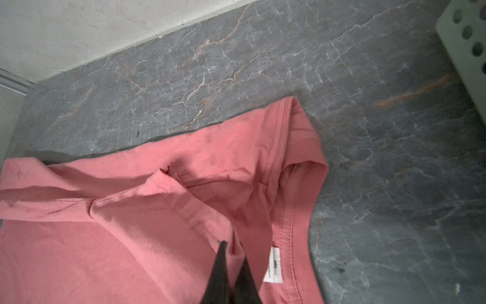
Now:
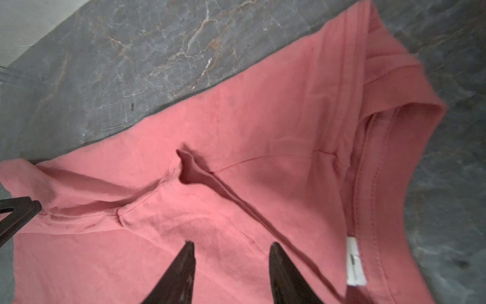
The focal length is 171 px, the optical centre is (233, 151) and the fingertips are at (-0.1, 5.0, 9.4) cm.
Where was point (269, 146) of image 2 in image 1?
[229, 173]
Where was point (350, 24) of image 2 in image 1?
[280, 109]
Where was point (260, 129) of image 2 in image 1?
[224, 161]
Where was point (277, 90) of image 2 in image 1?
[239, 139]
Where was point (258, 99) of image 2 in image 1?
[227, 143]
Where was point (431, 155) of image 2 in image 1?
[326, 195]
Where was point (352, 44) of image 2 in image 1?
[280, 121]
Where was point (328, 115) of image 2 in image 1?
[265, 160]
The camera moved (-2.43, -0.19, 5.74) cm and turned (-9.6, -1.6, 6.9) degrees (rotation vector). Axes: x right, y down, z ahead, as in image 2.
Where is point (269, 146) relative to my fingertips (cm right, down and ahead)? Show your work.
Match in image 1: (229, 173)
Lens distortion: small
Without the rotation = (229, 173) rotated by (9.6, 1.6, -6.9) degrees = (235, 144)
Shift in x = 235 - 269 = -34 px
Pixels from centre = 235 - 233 = 2 px
Depth = (focal length × move right - pixels from centre × move ahead) / shift = (171 × (-2.43) - 2 × 5.74) / (-34) = (-415.53 - 11.48) / (-34) = -427.01 / (-34) = 12.6 cm
Right of the camera = (x - centre x) × depth / focal length = (269 - 233) × 12.6 / 171 = 2.7 cm
Down from the camera = (y - centre y) × depth / focal length = (146 - 151) × 12.6 / 171 = -0.4 cm
From the fingertips = (right, down, depth) - fingertips = (2.7, -0.4, 12.6) - (-0.1, 5.0, 9.4) = (2.8, -5.4, 3.2) cm
Between the fingers? no
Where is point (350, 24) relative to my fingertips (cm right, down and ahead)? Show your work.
Match in image 1: (280, 109)
Lens distortion: small
Without the rotation = (280, 109) rotated by (9.6, 1.6, -6.9) degrees = (281, 70)
Shift in x = 281 - 350 = -69 px
Pixels from centre = 281 - 233 = 48 px
Depth = (focal length × move right - pixels from centre × move ahead) / shift = (171 × (-2.43) - 48 × 5.74) / (-69) = (-415.53 - 275.52) / (-69) = -691.05 / (-69) = 10.0 cm
Right of the camera ≈ 6.9 cm
Down from the camera ≈ -7.0 cm
From the fingertips = (right, down, depth) - fingertips = (6.9, -7.0, 10.0) - (-0.1, 5.0, 9.4) = (7.0, -12.0, 0.6) cm
Between the fingers? no
